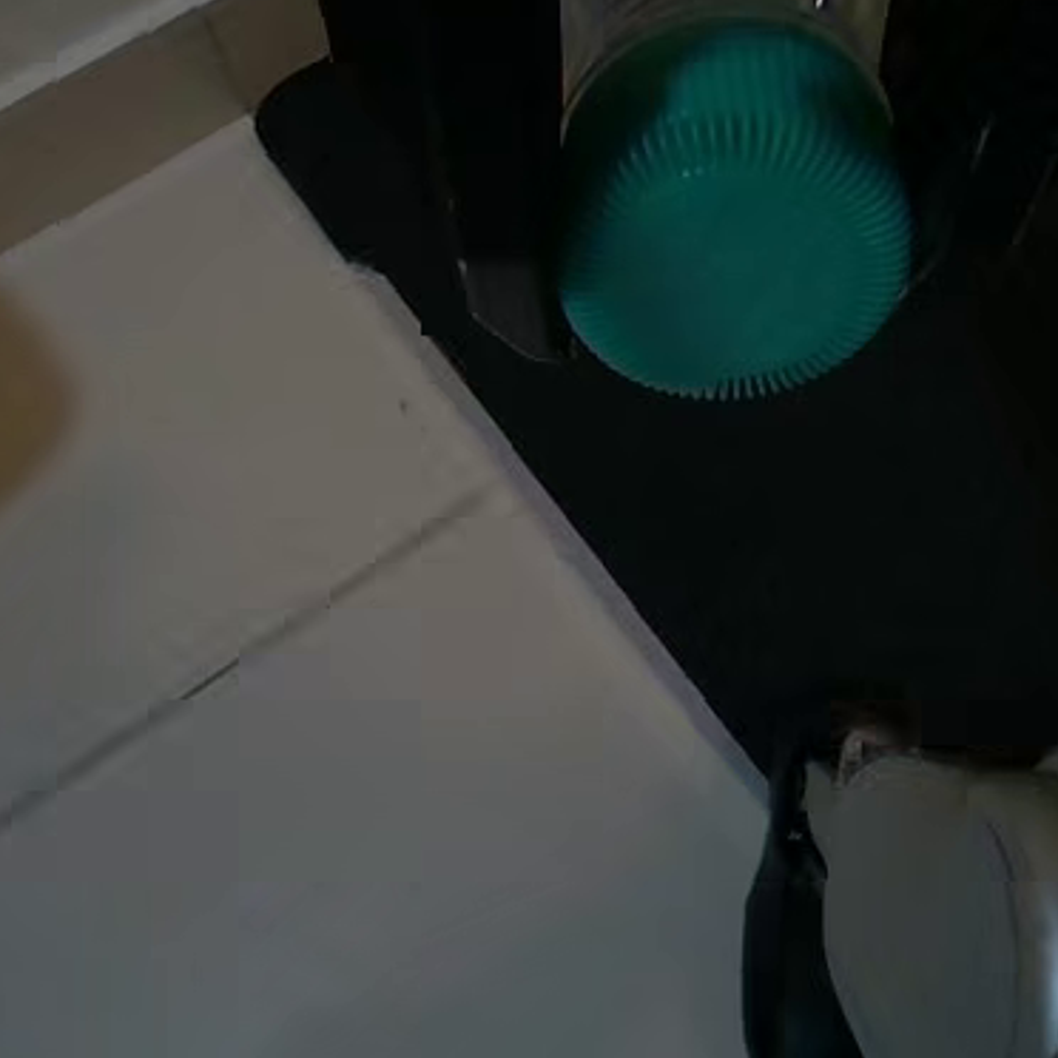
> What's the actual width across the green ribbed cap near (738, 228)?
Measured across, the green ribbed cap near (738, 228) comes to 2.5cm.
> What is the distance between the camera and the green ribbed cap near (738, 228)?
From where the picture was taken, the green ribbed cap near (738, 228) is about 8.3cm away.
